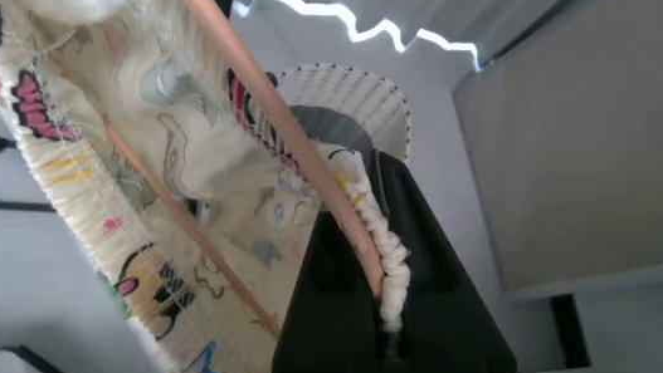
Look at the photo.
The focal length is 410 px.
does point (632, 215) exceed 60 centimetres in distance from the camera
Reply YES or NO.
YES

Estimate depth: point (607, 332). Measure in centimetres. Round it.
116 centimetres

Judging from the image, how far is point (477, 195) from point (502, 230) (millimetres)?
164 millimetres

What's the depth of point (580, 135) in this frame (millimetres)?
1168 millimetres

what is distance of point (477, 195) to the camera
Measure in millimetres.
1484 millimetres

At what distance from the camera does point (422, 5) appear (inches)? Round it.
57 inches

